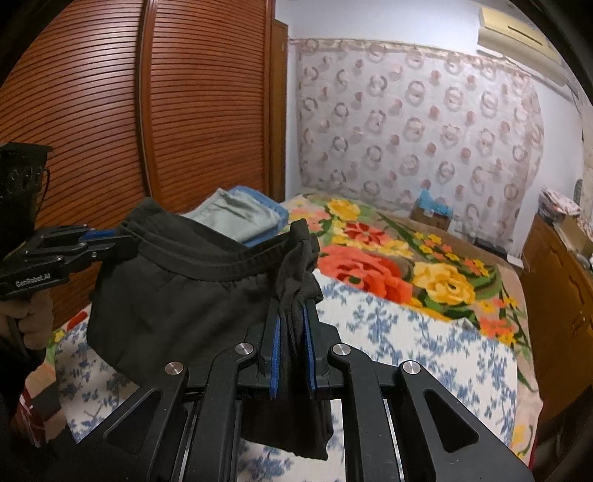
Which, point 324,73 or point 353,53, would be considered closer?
point 353,53

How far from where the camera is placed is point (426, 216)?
152.5cm

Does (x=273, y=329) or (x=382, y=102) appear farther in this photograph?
(x=382, y=102)

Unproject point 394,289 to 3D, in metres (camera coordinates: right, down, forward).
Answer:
(0.378, 0.159, 0.764)

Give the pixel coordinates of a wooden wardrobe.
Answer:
[111,111]

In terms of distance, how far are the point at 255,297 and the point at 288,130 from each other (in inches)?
89.73

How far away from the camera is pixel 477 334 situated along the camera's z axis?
26.3 cm

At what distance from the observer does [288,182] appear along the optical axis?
2.392 m

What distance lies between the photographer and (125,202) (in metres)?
0.690

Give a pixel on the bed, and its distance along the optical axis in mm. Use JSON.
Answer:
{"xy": [407, 334], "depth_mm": 288}

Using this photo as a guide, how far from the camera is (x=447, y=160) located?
1.423 meters

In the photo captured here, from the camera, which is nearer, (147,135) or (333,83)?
(147,135)

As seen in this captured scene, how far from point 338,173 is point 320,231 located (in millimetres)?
1166

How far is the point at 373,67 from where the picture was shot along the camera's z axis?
4.511 feet

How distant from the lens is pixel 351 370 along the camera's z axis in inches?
2.47

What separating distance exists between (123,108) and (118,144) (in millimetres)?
140

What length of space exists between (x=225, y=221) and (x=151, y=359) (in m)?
0.254

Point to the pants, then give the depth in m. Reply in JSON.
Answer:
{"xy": [178, 288], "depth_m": 0.152}

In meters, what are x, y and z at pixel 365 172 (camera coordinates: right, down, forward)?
(0.664, -0.652, 1.888)

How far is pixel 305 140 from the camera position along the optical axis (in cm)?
205.9

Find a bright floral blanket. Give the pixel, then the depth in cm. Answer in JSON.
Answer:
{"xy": [388, 260], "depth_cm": 91.3}
